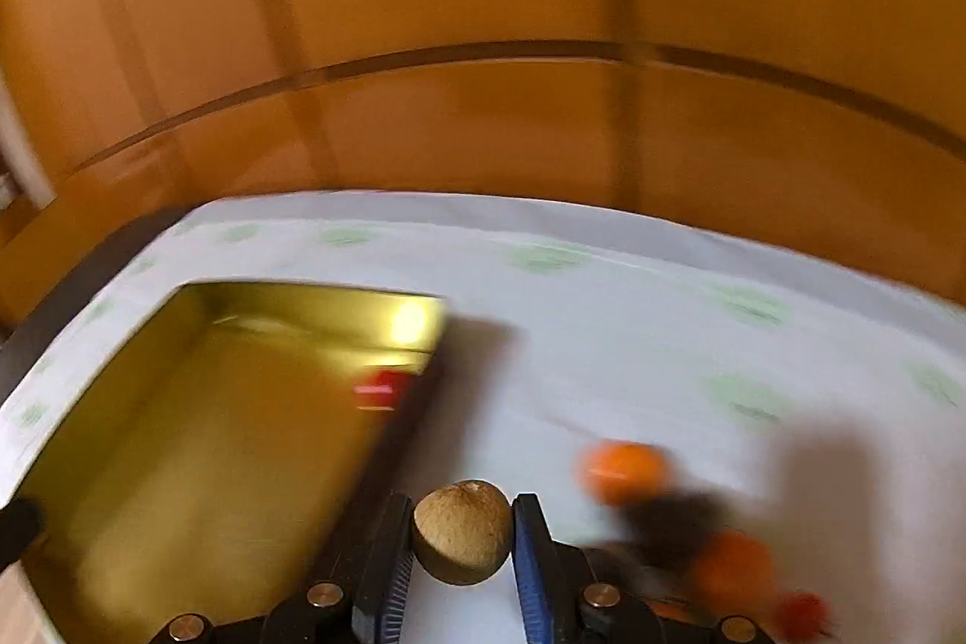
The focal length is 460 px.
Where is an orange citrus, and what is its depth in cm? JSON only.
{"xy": [621, 468], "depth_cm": 20.7}
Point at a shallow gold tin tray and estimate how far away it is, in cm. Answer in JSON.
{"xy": [97, 415], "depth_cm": 30.0}
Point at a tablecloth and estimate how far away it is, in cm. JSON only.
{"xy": [659, 339], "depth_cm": 29.0}
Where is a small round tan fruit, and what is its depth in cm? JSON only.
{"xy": [462, 540], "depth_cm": 10.5}
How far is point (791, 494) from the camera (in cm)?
20.5
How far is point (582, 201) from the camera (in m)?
0.429
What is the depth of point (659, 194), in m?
0.383
